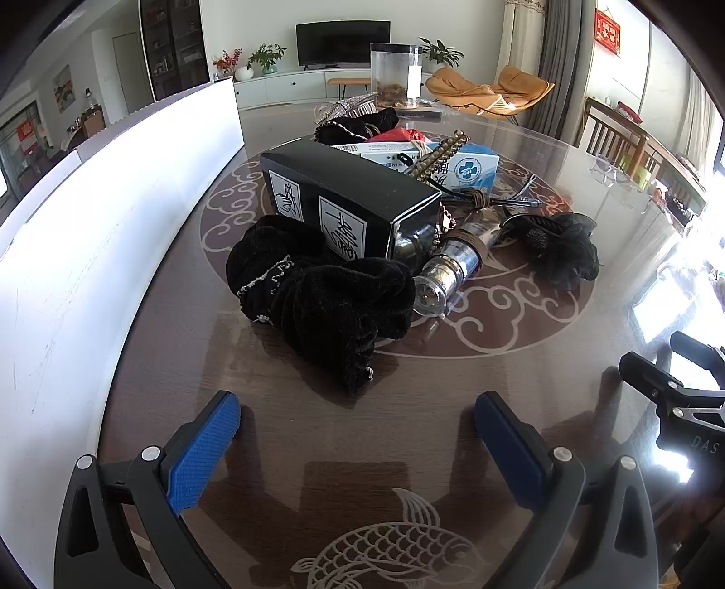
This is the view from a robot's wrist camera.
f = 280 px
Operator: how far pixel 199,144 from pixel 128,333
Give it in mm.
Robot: Around 181 mm.
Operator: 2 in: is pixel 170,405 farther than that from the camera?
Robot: Yes.
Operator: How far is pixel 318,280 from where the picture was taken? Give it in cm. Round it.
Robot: Around 9 cm.
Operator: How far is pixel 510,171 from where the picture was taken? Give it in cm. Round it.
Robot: Around 26 cm.
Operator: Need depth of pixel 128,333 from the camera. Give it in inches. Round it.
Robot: Around 5 in.
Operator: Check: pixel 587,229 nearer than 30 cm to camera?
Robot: Yes.
